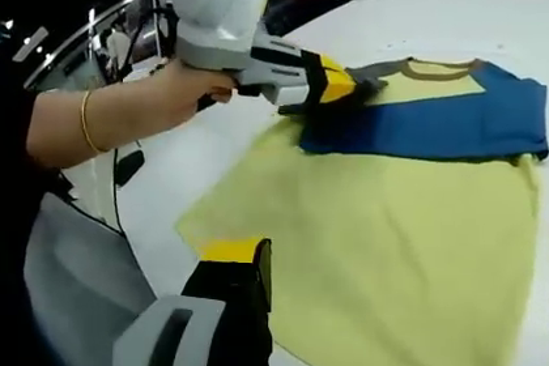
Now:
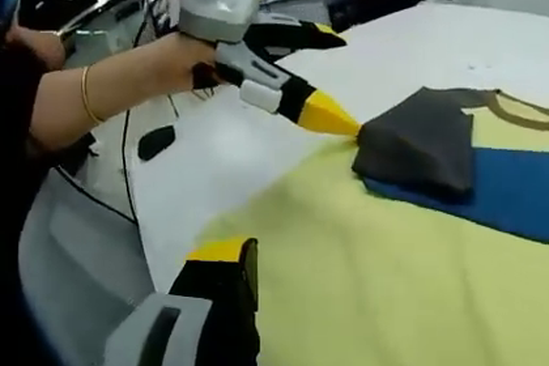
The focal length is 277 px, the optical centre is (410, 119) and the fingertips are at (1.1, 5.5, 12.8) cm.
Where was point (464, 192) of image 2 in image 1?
[381, 136]
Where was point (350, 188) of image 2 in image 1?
[291, 153]
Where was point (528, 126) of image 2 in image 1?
[437, 79]
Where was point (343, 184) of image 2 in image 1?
[284, 152]
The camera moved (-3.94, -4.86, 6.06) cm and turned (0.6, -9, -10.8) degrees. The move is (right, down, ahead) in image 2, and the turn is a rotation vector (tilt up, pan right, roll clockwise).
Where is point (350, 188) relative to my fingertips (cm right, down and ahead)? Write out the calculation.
Same point in image 1: (291, 153)
Lens distortion: small
With the camera's turn undone = (291, 153) rotated by (-0.6, 9, 10.8) degrees = (335, 136)
Disparity in y = 136 - 188 = -52 px
Pixels from centre = 136 - 119 = 17 px
Depth = (focal length × move down - pixels from centre × move ahead) / disparity = (277 × (-4.86) - 17 × 6.06) / (-52) = (-1346.22 - 103.02) / (-52) = -1449.24 / (-52) = 27.9 cm
Right of the camera ≈ -6.2 cm
Down from the camera ≈ 7.3 cm
From the fingertips = (right, down, depth) - fingertips = (-6.2, 7.3, 27.9) - (1.1, 5.5, 12.8) = (-7.3, 1.8, 15.1) cm
Between the fingers? no
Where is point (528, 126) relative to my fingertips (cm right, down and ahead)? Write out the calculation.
Same point in image 1: (437, 79)
Lens distortion: too large to triangulate
Depth ≈ 33.8 cm
Right of the camera ≈ 15.5 cm
Down from the camera ≈ 0.9 cm
From the fingertips = (right, down, depth) - fingertips = (15.5, 0.9, 33.8) - (1.1, 5.5, 12.8) = (14.4, -4.6, 21.0) cm
Between the fingers? no
